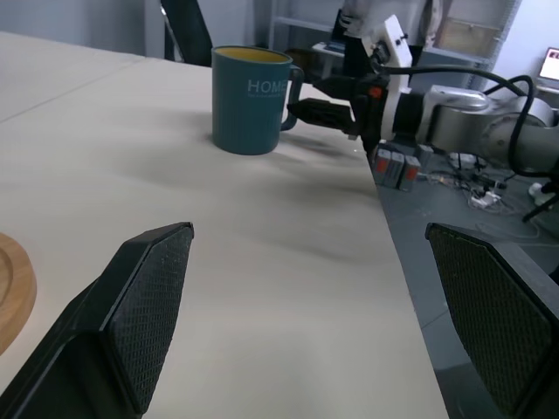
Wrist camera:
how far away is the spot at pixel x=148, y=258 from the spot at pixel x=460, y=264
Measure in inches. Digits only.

2.9

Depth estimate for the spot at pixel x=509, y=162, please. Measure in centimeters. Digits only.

31.4

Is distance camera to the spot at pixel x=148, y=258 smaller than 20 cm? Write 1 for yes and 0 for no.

1

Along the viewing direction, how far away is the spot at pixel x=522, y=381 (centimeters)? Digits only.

6.2

